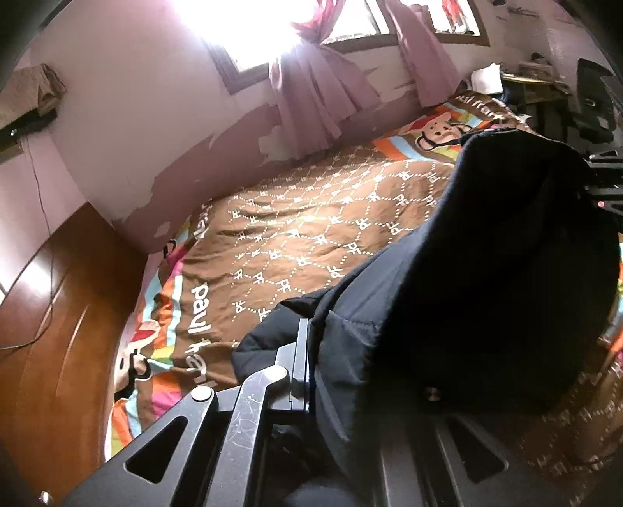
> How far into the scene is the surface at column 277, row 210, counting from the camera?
The depth is 72.8cm.
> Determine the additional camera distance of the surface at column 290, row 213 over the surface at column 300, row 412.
Estimated 63.7cm.
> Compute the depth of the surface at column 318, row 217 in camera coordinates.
It's roughly 59.3cm from the lens.
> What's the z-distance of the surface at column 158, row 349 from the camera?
That's 50.8cm.
